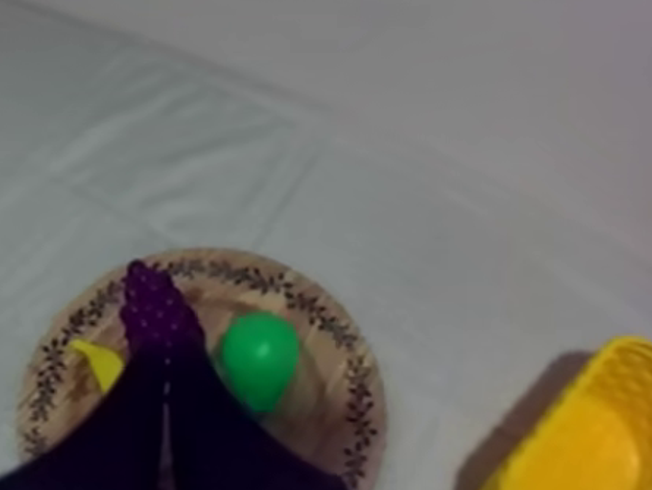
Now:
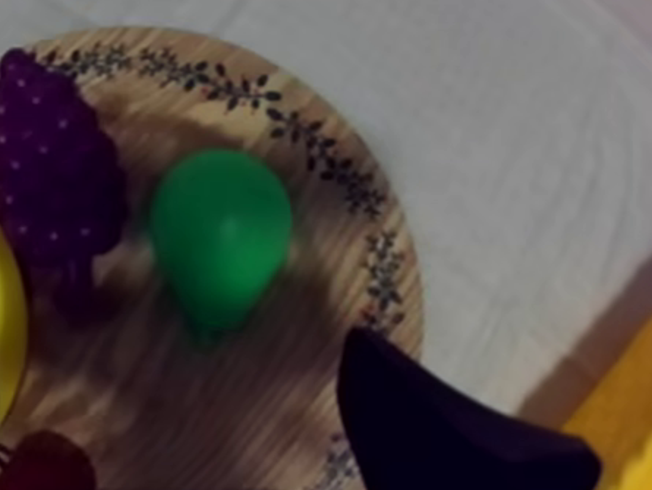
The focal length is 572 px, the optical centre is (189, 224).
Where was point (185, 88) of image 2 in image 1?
[236, 283]
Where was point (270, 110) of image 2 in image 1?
[286, 293]
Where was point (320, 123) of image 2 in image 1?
[316, 298]
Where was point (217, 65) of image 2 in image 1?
[255, 269]
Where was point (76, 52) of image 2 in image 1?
[171, 262]
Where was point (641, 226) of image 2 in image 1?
[548, 336]
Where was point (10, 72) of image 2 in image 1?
[135, 272]
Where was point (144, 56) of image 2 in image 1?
[211, 265]
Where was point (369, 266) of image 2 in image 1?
[349, 376]
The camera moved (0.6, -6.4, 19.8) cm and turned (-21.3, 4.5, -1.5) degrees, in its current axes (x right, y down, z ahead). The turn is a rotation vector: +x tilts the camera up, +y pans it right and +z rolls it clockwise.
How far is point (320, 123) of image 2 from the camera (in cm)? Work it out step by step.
In image 1: (316, 298)
Lens distortion: small
With the camera's turn undone = (316, 298) rotated by (21.3, -4.5, 1.5) degrees = (272, 85)
Parallax in x = 272 - 320 = -48 px
Pixels from centre = 272 - 189 = 83 px
Depth = (focal length * move right - pixels from centre * move ahead) / parallax = (572 * 0.6 - 83 * 19.8) / (-48) = (343.2 - 1643.4) / (-48) = -1300.2 / (-48) = 27.1 cm
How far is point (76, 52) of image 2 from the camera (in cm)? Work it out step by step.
In image 1: (171, 262)
Lens distortion: too large to triangulate
Depth ~ 29.1 cm
